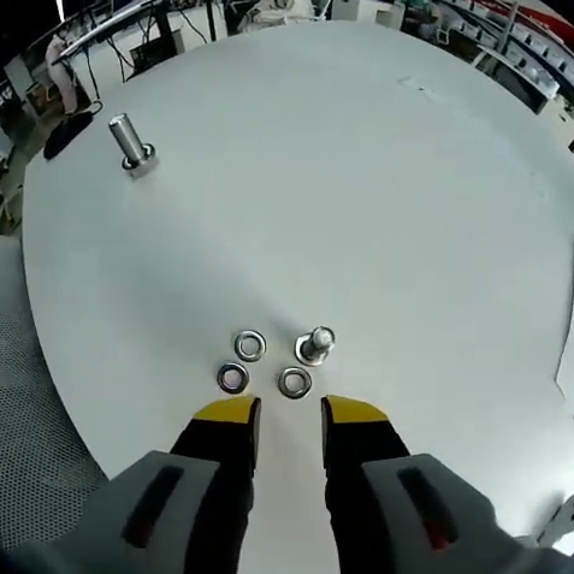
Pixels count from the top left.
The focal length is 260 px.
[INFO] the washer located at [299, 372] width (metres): 0.020
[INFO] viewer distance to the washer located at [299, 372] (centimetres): 14.4
